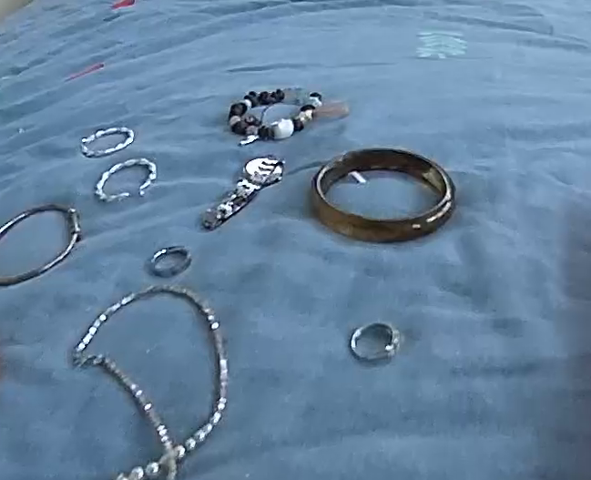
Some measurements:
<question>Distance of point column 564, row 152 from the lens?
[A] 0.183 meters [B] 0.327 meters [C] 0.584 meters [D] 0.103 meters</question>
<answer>B</answer>
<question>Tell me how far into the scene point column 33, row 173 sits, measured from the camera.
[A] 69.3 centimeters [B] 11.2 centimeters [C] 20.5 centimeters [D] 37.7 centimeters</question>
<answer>D</answer>
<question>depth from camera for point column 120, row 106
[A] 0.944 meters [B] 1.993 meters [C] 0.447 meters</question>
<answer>C</answer>
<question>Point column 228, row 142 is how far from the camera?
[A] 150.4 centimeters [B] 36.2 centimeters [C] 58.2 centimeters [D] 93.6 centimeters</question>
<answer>B</answer>
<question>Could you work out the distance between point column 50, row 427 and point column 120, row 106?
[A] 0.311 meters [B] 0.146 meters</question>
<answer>A</answer>
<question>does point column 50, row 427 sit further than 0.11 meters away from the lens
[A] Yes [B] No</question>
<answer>A</answer>
